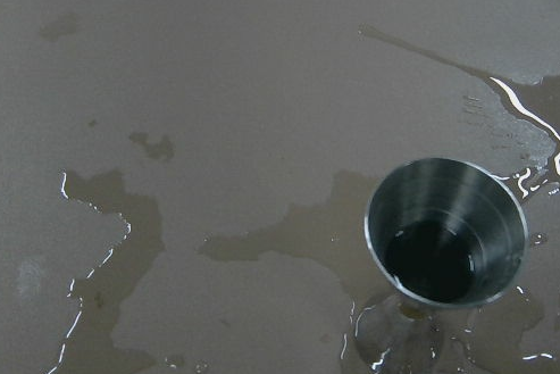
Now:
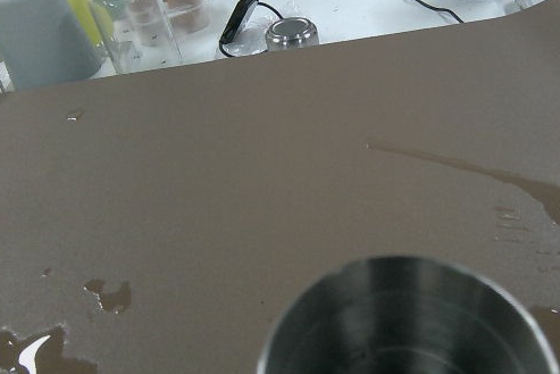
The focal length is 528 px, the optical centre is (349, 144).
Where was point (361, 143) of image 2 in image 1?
[355, 30]
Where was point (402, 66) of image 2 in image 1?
out of view
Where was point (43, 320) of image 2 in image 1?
[101, 163]
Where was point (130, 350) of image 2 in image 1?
[180, 189]
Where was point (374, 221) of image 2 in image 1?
[368, 100]
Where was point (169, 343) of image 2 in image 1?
[212, 186]
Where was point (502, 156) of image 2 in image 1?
[472, 53]
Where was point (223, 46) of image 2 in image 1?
out of view
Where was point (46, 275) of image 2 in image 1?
[92, 126]
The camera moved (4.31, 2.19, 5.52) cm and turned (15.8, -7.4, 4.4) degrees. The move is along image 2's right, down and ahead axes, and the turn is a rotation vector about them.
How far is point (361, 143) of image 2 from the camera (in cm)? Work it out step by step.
Match in image 1: (355, 30)
Lens distortion: small
Without the rotation = (355, 30) rotated by (-15.8, 7.4, -4.4) degrees = (420, 174)
Parallax in x = 420 - 361 = 59 px
Pixels from centre = 420 - 349 = 71 px
Depth = (focal length * move right - pixels from centre * move ahead) / parallax = (528 * 4.31 - 71 * 5.52) / 59 = (2275.68 - 391.92) / 59 = 1883.76 / 59 = 31.9 cm
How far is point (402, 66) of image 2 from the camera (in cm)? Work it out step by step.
Match in image 1: out of view, so can't triangulate
Estimated depth ~ 38.2 cm
